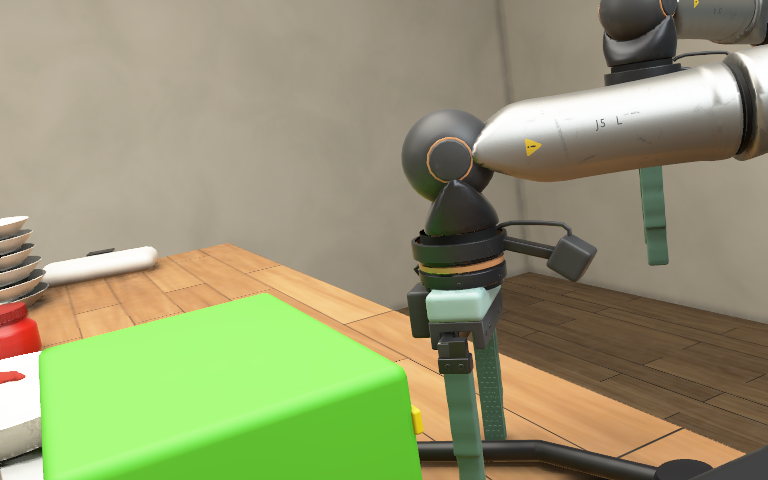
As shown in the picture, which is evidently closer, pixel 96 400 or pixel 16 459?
pixel 96 400

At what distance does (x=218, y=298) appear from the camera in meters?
1.238

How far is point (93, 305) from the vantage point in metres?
1.334

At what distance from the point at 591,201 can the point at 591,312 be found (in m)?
0.588

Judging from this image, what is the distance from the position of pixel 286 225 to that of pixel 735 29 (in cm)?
270.8

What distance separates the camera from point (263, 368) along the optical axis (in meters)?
0.423

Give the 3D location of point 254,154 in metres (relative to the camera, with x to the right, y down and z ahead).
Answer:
(-0.593, -0.391, 3.232)

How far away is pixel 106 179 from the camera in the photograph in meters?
2.961

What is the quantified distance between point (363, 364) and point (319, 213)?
3.019 meters

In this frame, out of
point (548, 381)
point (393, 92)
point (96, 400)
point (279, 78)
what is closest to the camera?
point (96, 400)

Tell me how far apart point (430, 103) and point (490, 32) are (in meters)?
0.528

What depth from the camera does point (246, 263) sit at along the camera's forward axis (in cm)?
152.2

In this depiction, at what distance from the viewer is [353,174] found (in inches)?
136.28

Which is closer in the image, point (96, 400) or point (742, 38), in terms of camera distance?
point (96, 400)

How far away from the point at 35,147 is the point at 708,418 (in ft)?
8.609

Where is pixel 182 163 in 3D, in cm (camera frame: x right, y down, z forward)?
(-88.2, -33.5, 309.2)

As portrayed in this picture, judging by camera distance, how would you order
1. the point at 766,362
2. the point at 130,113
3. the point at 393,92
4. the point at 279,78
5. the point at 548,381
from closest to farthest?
the point at 548,381
the point at 766,362
the point at 130,113
the point at 279,78
the point at 393,92

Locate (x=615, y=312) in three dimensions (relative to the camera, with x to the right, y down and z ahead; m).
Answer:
(1.017, 0.319, 3.103)

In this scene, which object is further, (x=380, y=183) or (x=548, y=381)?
(x=380, y=183)

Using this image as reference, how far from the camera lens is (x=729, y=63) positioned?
0.474 m

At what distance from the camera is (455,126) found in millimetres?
474

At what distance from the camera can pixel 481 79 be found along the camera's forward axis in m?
3.737

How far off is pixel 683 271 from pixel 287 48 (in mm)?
2016
